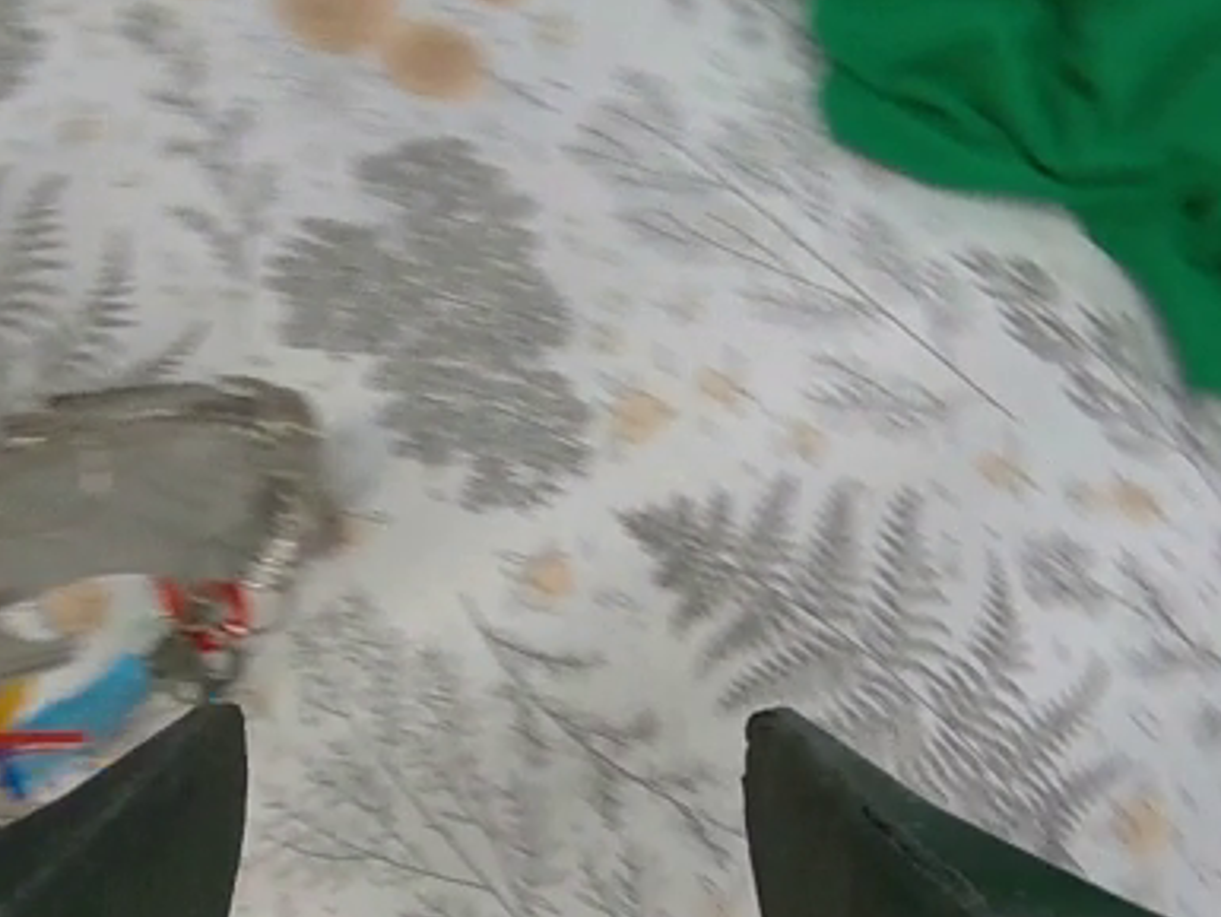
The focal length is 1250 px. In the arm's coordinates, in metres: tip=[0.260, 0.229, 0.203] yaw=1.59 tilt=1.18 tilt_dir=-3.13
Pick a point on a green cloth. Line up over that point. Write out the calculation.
Green cloth: pixel (1175, 23)
Where the gripper would land: (495, 869)
Offset right in the picture ≈ 0.195 m
Offset up in the picture ≈ 0.232 m
Picture right, in the arm's axes = (cos(yaw), sin(yaw)) = (cos(1.59), sin(1.59)) = (-0.019, 1.000)
Picture up, in the arm's axes = (-sin(yaw), cos(yaw)) = (-1.000, -0.019)
Move = offset right · picture right + offset up · picture up = 0.195 · (-0.019, 1.000) + 0.232 · (-1.000, -0.019) = (-0.236, 0.191) m
New position = tip + move = (0.260, 0.229) + (-0.236, 0.191) = (0.024, 0.420) m
Distance to move = √((-0.236)² + 0.191²) = 0.304 m
Lined up to begin with (within 0.02 m)? 0.304 ≥ 0.02, so no
